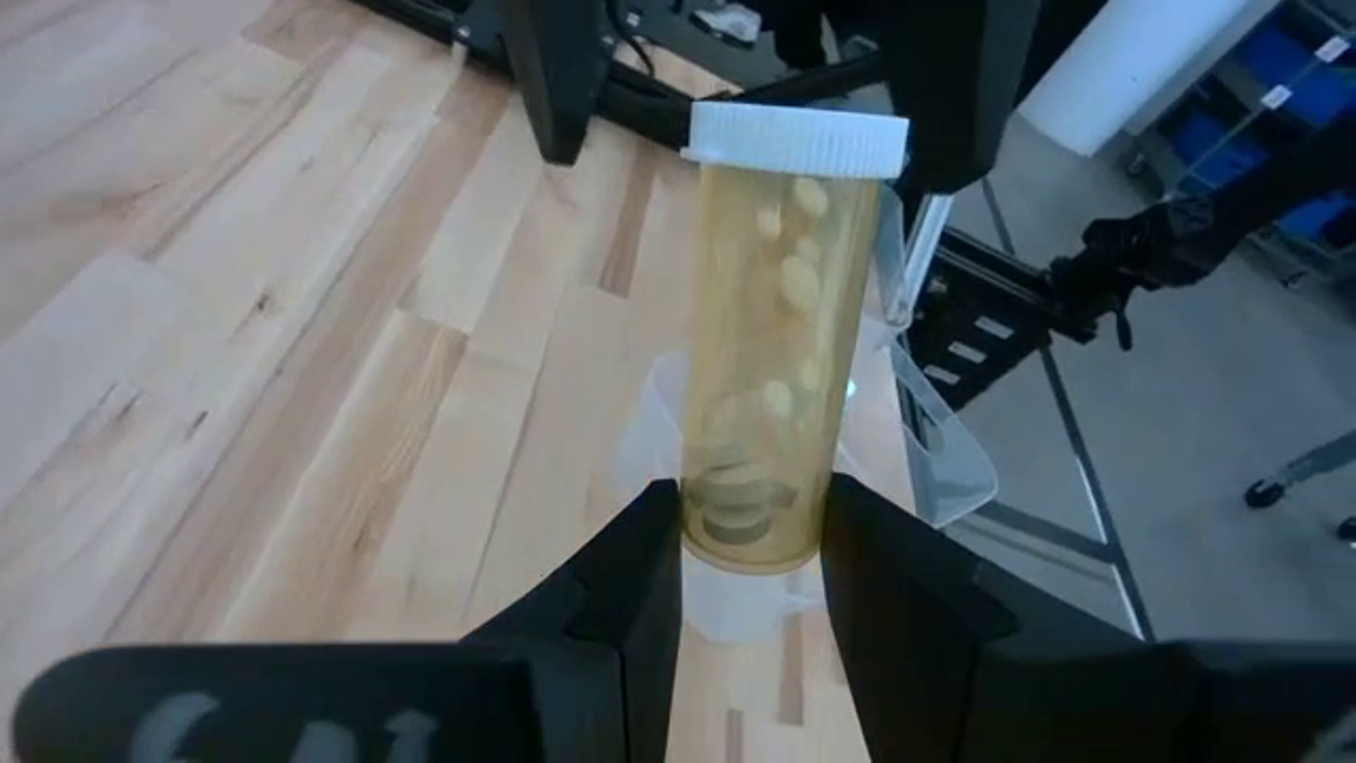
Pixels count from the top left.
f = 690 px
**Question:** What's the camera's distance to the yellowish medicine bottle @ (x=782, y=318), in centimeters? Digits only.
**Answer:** 8.7

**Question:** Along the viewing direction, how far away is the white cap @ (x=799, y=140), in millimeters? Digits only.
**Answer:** 77

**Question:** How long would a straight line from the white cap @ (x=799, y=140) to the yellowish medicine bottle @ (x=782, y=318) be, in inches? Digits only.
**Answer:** 0.8

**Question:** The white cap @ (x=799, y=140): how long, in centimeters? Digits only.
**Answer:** 2.6

